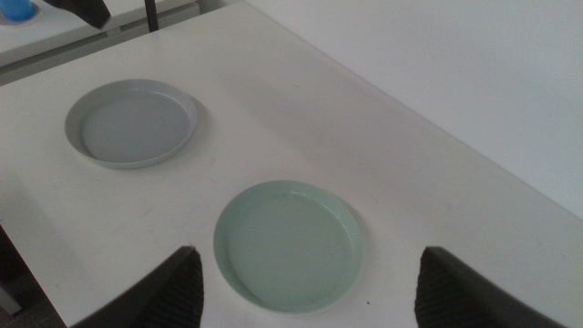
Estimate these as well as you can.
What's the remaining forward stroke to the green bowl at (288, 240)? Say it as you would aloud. three hundred sixty-three millimetres
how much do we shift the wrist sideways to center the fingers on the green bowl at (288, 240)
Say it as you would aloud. left: thirteen millimetres
